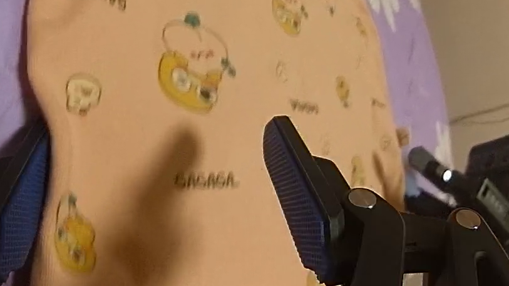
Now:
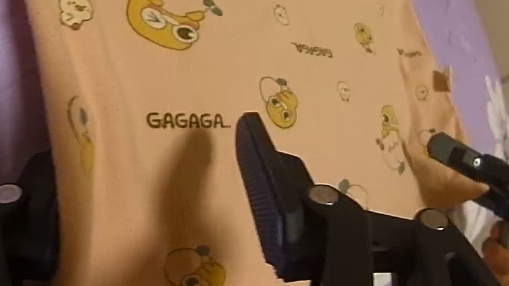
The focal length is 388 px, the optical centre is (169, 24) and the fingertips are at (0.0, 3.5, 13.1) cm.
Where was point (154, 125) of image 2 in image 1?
[180, 185]
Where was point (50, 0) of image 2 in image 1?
[93, 62]
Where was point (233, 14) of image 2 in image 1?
[244, 73]
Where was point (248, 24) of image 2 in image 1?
[256, 83]
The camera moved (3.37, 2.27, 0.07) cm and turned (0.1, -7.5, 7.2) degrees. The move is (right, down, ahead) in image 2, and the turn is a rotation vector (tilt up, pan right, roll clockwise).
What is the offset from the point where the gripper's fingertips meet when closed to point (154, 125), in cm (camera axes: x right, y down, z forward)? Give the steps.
Same point in image 1: (180, 185)
Lens distortion: small
Corrected for the turn = (180, 185) rotated by (-0.1, 7.5, -7.2) degrees = (252, 182)
Parallax in x = 252 - 154 = 98 px
Pixels from centre = 252 - 169 = 83 px
Depth = (focal length × move right - pixels from centre × move ahead) / parallax = (388 × 3.37 - 83 × 0.07) / 98 = (1307.56 - 5.81) / 98 = 1301.75 / 98 = 13.3 cm
Right of the camera = (x - centre x) × depth / focal length = (154 - 169) × 13.3 / 388 = -0.5 cm
Down from the camera = (y - centre y) × depth / focal length = (125 - 24) × 13.3 / 388 = 3.5 cm
Offset = (right, down, depth) - fingertips = (-0.5, 3.5, 13.3) - (0.0, 3.5, 13.1) = (-0.5, 0.0, 0.2) cm
Would closing now pinch that exact spot? yes
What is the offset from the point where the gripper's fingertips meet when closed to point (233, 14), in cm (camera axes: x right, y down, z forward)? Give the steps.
Same point in image 1: (244, 73)
Lens distortion: small
Corrected for the turn = (244, 73) rotated by (-0.1, 7.5, -7.2) degrees = (304, 62)
Parallax in x = 304 - 233 = 71 px
Pixels from centre = 304 - 169 = 135 px
Depth = (focal length × move right - pixels from centre × move ahead) / parallax = (388 × 3.37 - 135 × 0.07) / 71 = (1307.56 - 9.45) / 71 = 1298.11 / 71 = 18.3 cm
Right of the camera = (x - centre x) × depth / focal length = (233 - 169) × 18.3 / 388 = 3.0 cm
Down from the camera = (y - centre y) × depth / focal length = (14 - 24) × 18.3 / 388 = -0.5 cm
Offset = (right, down, depth) - fingertips = (3.0, -0.5, 18.3) - (0.0, 3.5, 13.1) = (3.0, -4.0, 5.2) cm
Would closing now pinch that exact spot? no
